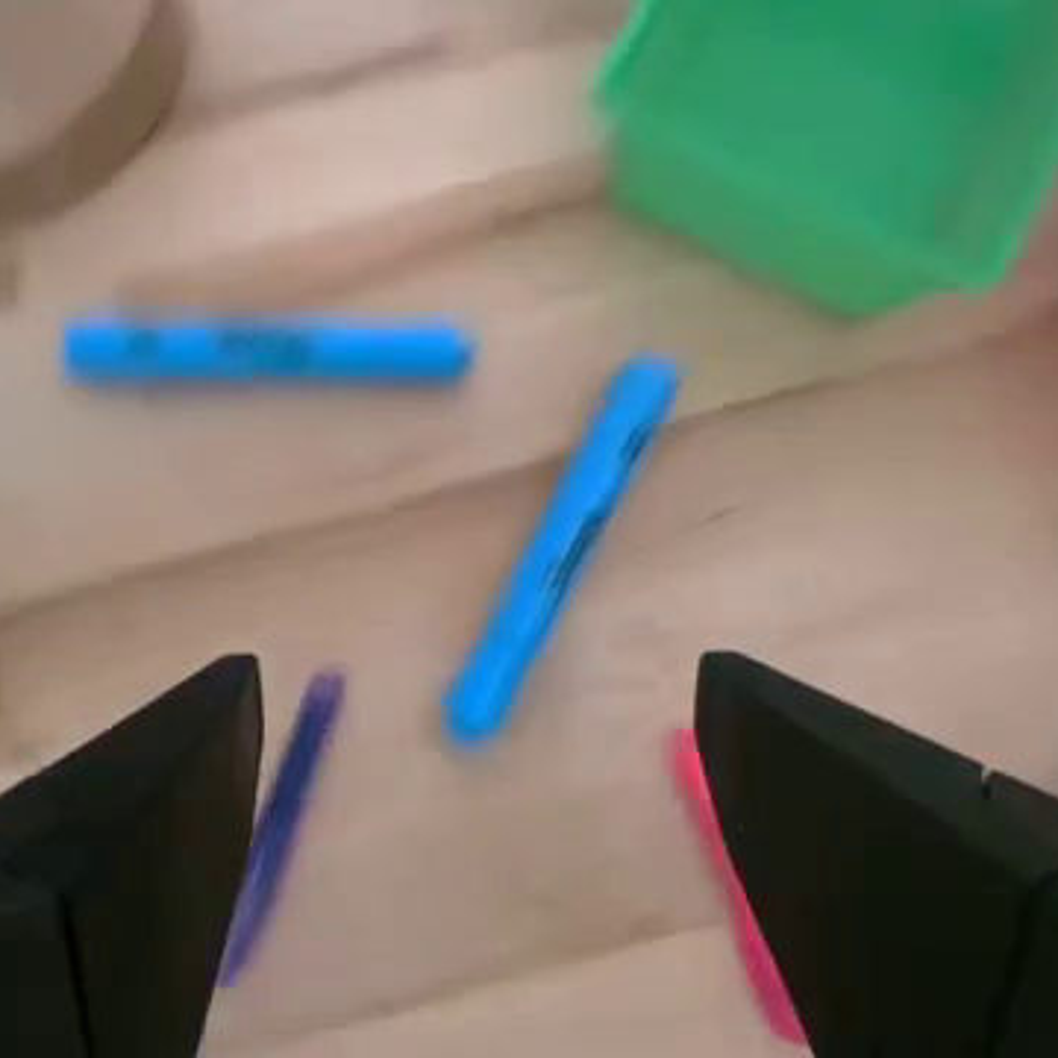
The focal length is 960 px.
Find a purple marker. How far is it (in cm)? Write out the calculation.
Location: (286, 780)
Endpoints: (226, 985), (331, 670)
Size in the image = √((331 - 226)² + (985 - 670)²) = 332 px
Actual size ≈ 9.2 cm
Depth = focal length · actual size / size in the image = 960 · 9.2 / 332 = 26.6 cm
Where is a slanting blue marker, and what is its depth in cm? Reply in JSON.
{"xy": [556, 559], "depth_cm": 26.7}
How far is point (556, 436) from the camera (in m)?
0.29
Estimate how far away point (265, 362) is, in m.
0.28
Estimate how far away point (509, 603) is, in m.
0.27
